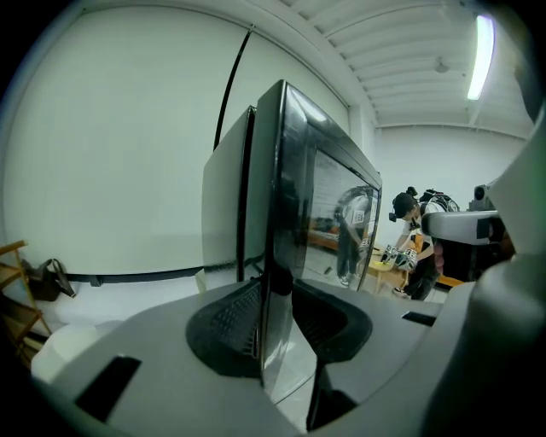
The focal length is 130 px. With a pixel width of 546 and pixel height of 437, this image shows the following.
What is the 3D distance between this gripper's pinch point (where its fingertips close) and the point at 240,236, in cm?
5.3

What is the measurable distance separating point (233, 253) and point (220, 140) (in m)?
0.819

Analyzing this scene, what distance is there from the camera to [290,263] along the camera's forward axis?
0.100m

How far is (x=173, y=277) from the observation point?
25.68 inches

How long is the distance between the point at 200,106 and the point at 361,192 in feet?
2.981

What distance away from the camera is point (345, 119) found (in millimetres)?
1527

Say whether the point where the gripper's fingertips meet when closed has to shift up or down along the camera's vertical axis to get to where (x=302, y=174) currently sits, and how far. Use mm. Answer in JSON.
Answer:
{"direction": "up", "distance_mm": 88}

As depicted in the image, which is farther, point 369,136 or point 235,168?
point 369,136

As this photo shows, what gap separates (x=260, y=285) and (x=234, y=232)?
0.054 m

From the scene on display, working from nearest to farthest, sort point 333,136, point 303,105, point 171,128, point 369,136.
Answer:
point 303,105
point 333,136
point 171,128
point 369,136

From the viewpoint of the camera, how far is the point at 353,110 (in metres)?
1.505

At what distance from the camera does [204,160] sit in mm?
647

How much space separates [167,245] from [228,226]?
74.5 centimetres

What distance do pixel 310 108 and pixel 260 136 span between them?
0.180 feet

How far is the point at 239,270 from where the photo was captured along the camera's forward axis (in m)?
0.117

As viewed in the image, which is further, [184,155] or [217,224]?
[184,155]

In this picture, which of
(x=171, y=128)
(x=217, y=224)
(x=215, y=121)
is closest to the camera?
(x=217, y=224)

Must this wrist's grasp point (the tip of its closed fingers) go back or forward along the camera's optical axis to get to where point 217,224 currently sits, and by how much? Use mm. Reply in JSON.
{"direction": "forward", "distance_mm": 41}

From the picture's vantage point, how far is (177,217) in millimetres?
619

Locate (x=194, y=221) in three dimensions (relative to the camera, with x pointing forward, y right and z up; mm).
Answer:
(679, -462, -22)

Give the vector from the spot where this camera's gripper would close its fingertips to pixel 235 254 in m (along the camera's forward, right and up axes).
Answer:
(0.010, -0.045, 0.017)

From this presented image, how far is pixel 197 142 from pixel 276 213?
78.7 centimetres

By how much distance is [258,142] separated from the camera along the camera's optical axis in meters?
0.094

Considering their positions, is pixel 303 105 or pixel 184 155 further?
pixel 184 155

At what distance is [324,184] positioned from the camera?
117 mm

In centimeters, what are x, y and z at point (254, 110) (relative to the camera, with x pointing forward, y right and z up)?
(10.4, -1.9, 10.5)

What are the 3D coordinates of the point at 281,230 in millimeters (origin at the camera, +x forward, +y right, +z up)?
(93, 5, -10)
